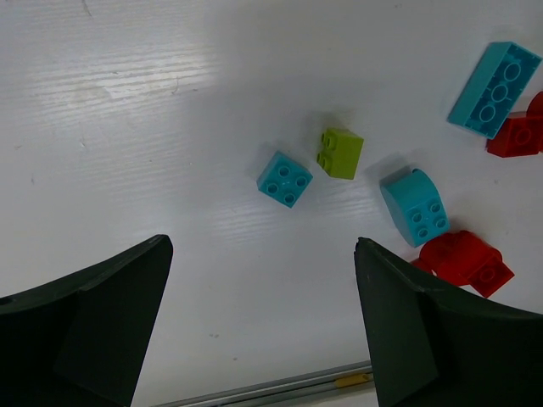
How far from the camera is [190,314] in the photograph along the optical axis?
0.319 metres

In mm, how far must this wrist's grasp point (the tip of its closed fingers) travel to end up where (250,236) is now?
145

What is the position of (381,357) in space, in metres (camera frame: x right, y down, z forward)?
(0.036, 0.049, 0.108)

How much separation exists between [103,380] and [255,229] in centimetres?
20.2

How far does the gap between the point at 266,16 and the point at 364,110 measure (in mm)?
100

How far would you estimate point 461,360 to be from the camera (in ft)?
0.199

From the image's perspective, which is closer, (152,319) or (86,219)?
(152,319)

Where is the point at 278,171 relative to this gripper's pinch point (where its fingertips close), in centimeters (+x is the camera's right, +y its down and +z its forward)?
(1.1, -4.3, 10.0)

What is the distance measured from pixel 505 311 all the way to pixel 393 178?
232 mm

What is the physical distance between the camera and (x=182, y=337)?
330mm

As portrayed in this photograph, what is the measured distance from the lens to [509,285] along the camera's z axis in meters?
0.358

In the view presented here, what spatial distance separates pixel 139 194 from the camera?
265 millimetres

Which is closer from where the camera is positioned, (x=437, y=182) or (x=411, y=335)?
(x=411, y=335)

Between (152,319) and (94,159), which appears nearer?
(152,319)

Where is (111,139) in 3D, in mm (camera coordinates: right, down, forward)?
(-119, -50, 246)

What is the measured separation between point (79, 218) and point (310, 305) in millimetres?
225

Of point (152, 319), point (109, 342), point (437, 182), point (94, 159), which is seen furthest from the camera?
point (437, 182)

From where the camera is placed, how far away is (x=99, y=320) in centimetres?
9.3

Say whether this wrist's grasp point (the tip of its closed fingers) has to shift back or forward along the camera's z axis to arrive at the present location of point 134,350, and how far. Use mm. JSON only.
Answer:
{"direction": "back", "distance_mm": 35}

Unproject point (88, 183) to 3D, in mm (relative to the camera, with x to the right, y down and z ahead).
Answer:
(-142, -18, 257)

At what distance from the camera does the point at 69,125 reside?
0.238m

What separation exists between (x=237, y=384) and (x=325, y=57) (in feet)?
1.114

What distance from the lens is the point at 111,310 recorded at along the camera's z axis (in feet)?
0.325

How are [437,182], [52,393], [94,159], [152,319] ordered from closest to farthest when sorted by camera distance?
1. [52,393]
2. [152,319]
3. [94,159]
4. [437,182]

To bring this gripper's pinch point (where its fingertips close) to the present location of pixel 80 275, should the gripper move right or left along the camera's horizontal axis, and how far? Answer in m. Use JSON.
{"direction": "left", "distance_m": 0.051}

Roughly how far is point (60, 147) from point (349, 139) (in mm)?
211

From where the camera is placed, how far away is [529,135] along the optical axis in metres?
0.265
